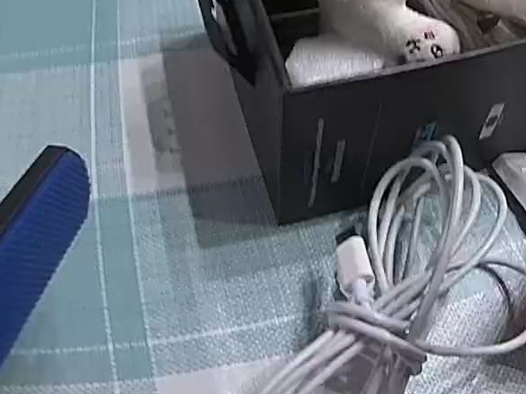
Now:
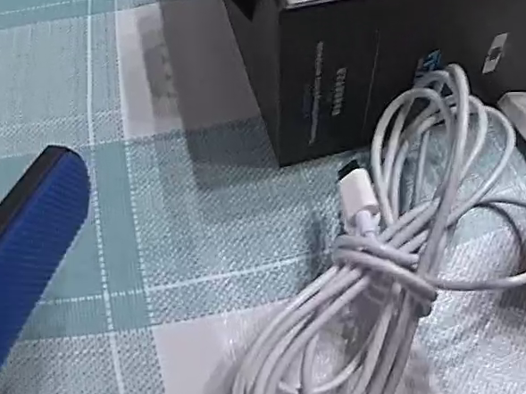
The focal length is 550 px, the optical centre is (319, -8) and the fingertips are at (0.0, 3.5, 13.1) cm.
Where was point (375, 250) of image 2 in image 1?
[369, 318]
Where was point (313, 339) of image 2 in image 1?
out of view
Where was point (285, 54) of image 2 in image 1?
[286, 129]
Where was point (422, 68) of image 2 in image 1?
[420, 138]
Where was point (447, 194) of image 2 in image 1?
[440, 264]
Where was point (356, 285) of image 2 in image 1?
[351, 349]
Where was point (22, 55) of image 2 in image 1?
[27, 102]
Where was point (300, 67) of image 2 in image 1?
[301, 138]
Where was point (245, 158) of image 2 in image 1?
[245, 216]
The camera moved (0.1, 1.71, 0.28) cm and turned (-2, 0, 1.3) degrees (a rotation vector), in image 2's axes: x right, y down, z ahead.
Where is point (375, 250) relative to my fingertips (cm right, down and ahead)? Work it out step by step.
Same point in image 1: (369, 318)
Lens distortion: too large to triangulate
Depth by eye ≈ 13.0 cm
Right of the camera ≈ 1.5 cm
Down from the camera ≈ 6.6 cm
Offset = (right, down, depth) − fingertips = (1.5, 6.6, 13.0) − (0.0, 3.5, 13.1) = (1.5, 3.1, -0.1) cm
Between the fingers? no
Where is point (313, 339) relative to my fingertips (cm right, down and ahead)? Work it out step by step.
Same point in image 1: out of view, so can't triangulate
Depth by eye ≈ 12.1 cm
Right of the camera ≈ -0.1 cm
Down from the camera ≈ 8.9 cm
Offset = (right, down, depth) − fingertips = (-0.1, 8.9, 12.1) − (0.0, 3.5, 13.1) = (-0.1, 5.4, -1.0) cm
Between the fingers? no
